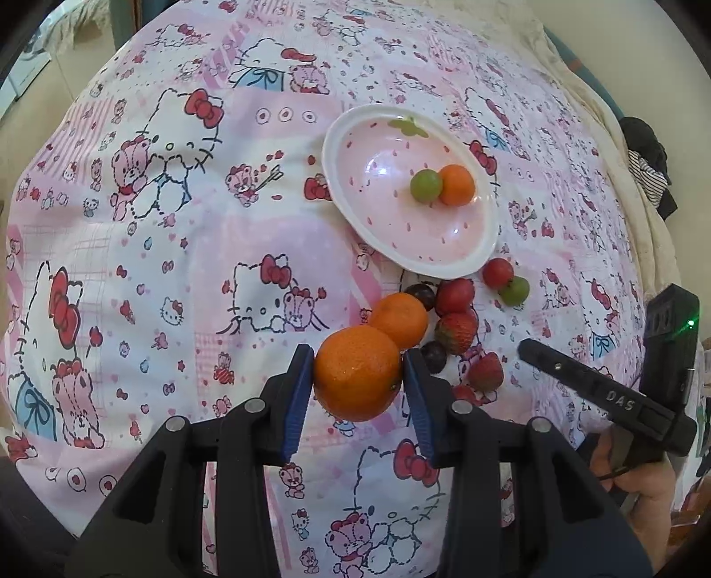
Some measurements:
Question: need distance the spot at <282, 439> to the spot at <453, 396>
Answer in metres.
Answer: 0.056 m

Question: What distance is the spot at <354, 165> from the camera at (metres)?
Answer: 0.242 m

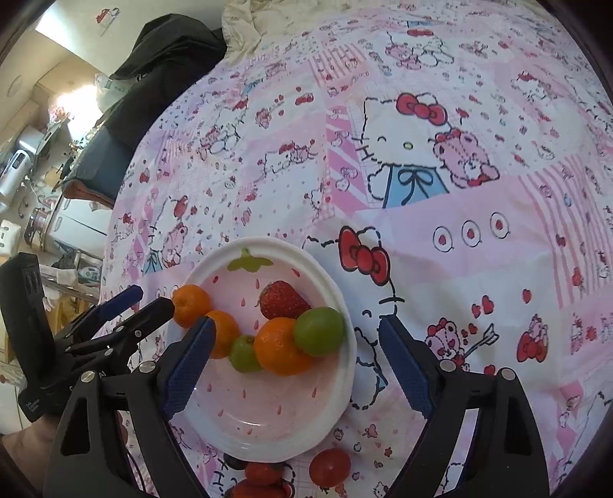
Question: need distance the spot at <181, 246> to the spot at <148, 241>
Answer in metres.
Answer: 0.109 m

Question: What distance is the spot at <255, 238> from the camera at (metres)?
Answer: 0.206 m

